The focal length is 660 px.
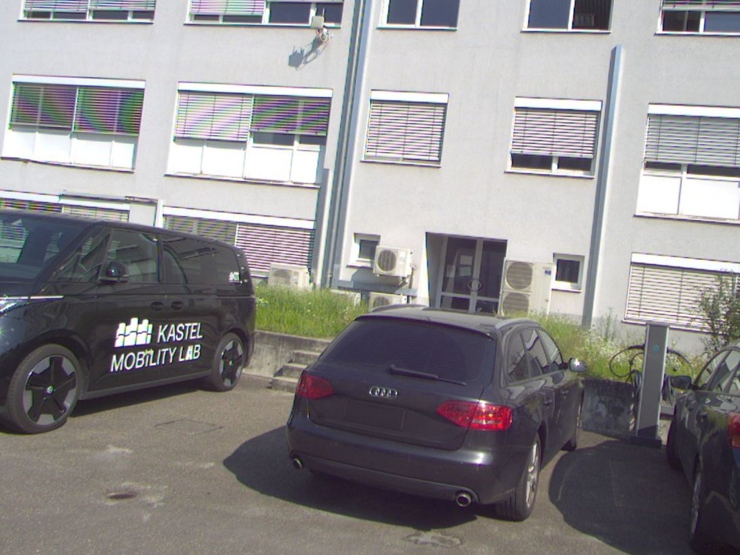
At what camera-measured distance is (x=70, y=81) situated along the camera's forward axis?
18853mm

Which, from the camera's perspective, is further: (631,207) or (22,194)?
(22,194)

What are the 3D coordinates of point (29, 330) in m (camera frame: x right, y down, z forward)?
(-2.73, 0.42, 5.72)

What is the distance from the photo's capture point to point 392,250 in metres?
14.9

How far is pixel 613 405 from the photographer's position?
8.40 m

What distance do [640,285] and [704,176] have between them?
2.57 metres

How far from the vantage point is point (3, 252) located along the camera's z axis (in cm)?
605

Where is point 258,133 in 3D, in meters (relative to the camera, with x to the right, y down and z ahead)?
(-2.72, -3.47, 17.22)

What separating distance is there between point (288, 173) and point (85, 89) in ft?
20.7

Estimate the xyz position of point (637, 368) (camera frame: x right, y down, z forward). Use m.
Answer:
(3.73, 1.22, 8.85)

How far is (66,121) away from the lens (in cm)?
2164

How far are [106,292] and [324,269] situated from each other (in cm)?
948

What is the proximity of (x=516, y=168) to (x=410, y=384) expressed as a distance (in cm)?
1447

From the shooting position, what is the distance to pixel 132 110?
73.5 ft

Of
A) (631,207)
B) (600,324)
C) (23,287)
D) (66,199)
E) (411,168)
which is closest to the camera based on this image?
(23,287)

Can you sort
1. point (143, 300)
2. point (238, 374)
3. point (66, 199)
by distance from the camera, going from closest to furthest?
point (143, 300)
point (238, 374)
point (66, 199)

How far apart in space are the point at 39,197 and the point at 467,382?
17754mm

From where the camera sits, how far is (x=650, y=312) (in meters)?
13.4

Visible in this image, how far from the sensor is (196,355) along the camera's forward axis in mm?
7929

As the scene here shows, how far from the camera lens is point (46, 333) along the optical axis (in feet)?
19.5

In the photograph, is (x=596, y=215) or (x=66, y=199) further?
(x=66, y=199)

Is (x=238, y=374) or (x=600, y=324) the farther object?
(x=600, y=324)

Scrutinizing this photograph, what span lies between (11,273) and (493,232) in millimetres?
10353
